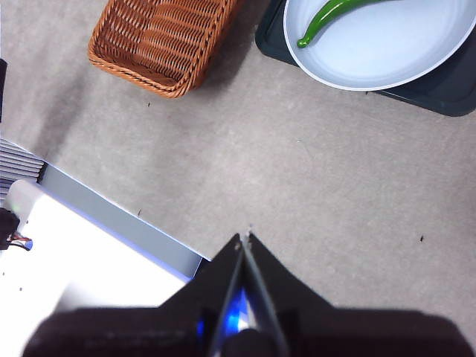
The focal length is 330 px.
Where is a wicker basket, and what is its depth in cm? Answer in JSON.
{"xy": [158, 44], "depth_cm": 49.6}
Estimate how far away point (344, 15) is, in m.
0.398
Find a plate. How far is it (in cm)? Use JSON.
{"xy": [381, 46], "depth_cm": 37.6}
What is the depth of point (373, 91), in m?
0.376
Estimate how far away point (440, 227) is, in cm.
32.7
